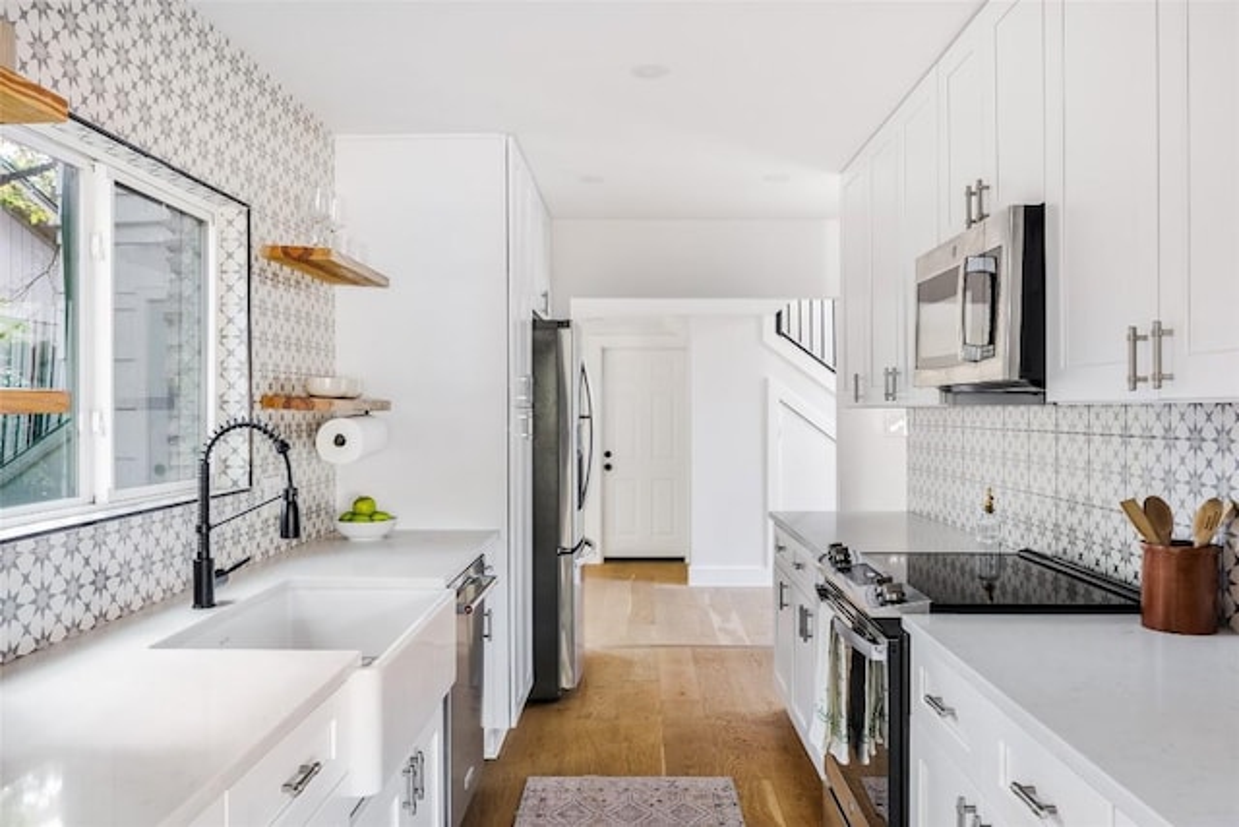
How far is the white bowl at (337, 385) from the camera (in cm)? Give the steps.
Edges: (307, 387), (361, 387)
Physical size ≈ 18.5 cm
Size in pixels = 361 - 307 = 54 px
Focal length ≈ 900 px
Distance from the camera = focal length · physical size / size in pixels = 900 · 18.5 / 54 = 308.3 cm
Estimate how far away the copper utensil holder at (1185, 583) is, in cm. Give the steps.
Edges: (1178, 542), (1178, 634)
Physical size ≈ 18.9 cm
Size in pixels = 634 - 542 = 92 px
Distance from the camera = focal length · physical size / size in pixels = 900 · 18.9 / 92 = 184.9 cm
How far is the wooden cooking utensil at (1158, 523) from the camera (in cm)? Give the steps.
Edges: (1146, 496), (1170, 544)
Physical size ≈ 11.3 cm
Size in pixels = √((1170 - 1146)² + (544 - 496)²) = 54 px
Distance from the camera = focal length · physical size / size in pixels = 900 · 11.3 / 54 = 188.3 cm
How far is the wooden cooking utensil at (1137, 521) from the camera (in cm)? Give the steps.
Edges: (1125, 499), (1156, 544)
Physical size ≈ 11.5 cm
Size in pixels = √((1156 - 1125)² + (544 - 499)²) = 55 px
Distance from the camera = focal length · physical size / size in pixels = 900 · 11.5 / 55 = 188.2 cm
